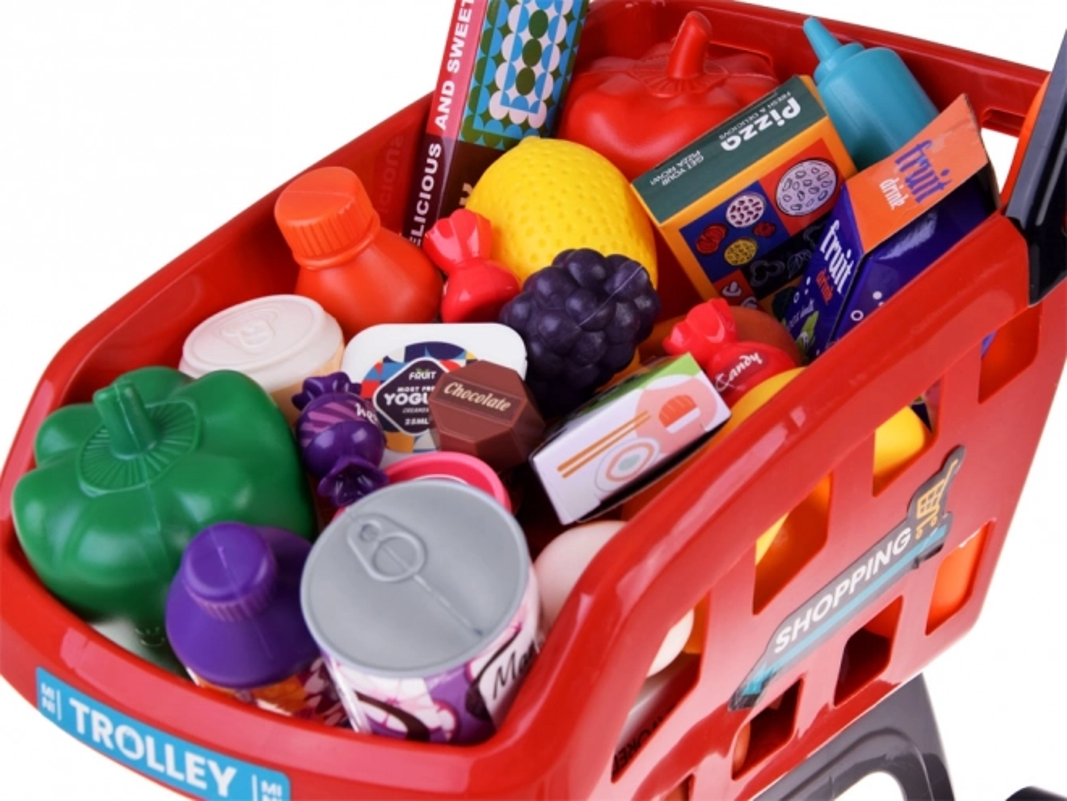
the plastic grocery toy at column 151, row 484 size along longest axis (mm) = 70
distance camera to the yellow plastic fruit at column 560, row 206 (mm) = 635
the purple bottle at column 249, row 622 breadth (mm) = 31
